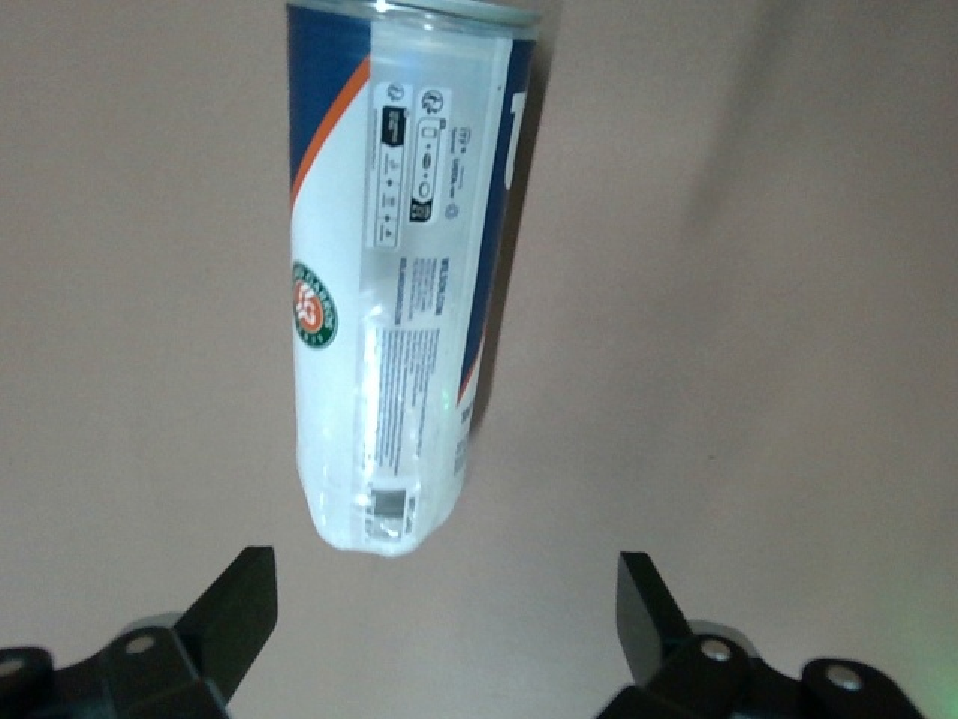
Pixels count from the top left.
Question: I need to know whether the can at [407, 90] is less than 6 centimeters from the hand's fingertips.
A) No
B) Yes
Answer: A)

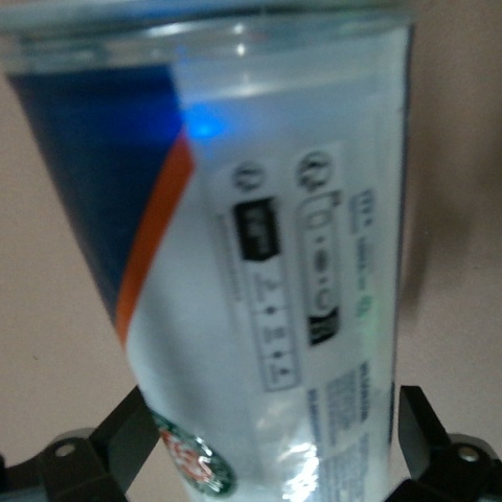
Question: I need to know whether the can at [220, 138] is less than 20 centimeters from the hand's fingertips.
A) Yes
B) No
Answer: A)

